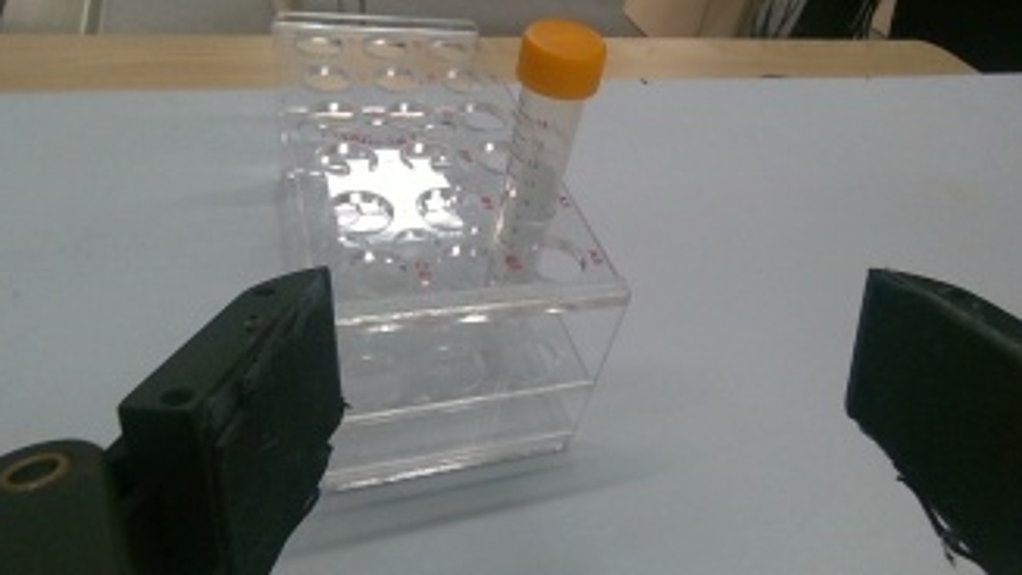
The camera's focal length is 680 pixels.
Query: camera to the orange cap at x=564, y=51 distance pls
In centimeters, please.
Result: Depth: 15.9 cm.
